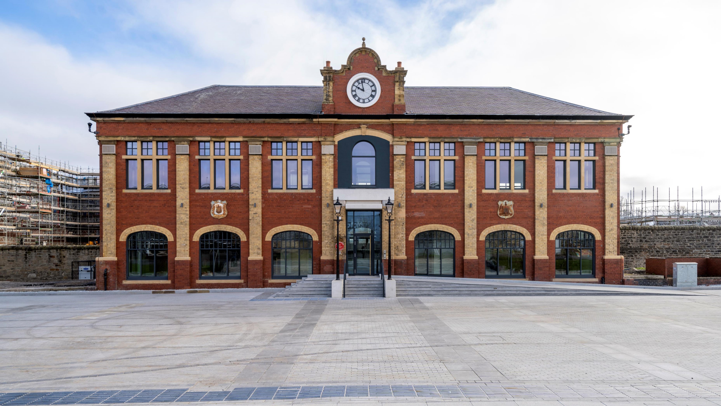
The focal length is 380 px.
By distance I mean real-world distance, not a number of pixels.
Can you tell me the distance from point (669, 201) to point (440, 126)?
26.6m

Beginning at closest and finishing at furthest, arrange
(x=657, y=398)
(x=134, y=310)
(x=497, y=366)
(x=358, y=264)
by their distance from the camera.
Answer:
(x=657, y=398) < (x=497, y=366) < (x=134, y=310) < (x=358, y=264)

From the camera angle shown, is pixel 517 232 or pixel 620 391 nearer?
pixel 620 391

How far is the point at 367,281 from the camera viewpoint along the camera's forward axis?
60.4 feet

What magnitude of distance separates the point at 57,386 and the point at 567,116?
2313cm

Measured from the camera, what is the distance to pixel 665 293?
17859 millimetres

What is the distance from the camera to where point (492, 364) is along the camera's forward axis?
8.38 m

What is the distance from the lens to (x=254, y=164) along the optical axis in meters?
20.5

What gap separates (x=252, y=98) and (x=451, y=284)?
623 inches

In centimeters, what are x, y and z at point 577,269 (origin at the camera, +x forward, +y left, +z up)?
(2108, -1209, -371)

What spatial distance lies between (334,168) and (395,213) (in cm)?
413

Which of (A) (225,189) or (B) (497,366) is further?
(A) (225,189)

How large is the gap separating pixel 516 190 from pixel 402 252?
719cm

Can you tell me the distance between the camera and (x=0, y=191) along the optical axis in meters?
31.7

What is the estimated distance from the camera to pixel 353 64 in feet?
69.0

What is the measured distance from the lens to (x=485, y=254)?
20.9 m

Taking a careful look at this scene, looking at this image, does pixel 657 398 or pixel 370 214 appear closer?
pixel 657 398

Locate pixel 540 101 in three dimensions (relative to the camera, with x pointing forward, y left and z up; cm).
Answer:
(2295, -1090, 613)

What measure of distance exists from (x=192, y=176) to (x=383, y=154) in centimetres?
1046

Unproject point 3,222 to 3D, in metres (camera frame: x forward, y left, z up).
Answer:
(31.66, 29.80, -1.59)

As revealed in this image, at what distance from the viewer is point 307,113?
20.8 meters

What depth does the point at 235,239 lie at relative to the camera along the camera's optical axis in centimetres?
2064

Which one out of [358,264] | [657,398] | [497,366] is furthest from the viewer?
[358,264]
